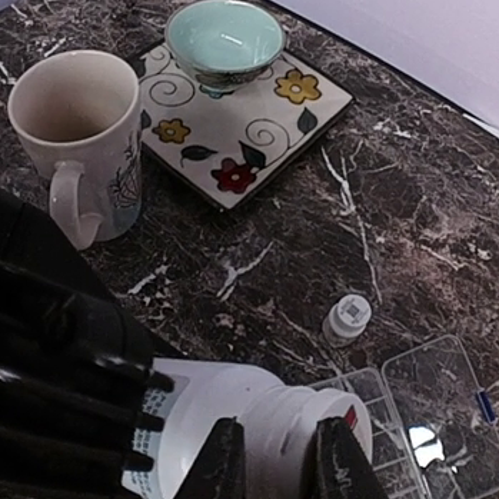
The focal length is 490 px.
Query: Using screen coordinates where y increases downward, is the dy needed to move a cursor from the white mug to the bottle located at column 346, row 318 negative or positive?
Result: positive
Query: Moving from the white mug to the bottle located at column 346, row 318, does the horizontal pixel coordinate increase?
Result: yes
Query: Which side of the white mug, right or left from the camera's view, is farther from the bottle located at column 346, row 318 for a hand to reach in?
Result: left
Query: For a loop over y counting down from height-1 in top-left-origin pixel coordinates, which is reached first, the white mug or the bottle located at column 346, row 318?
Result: the bottle
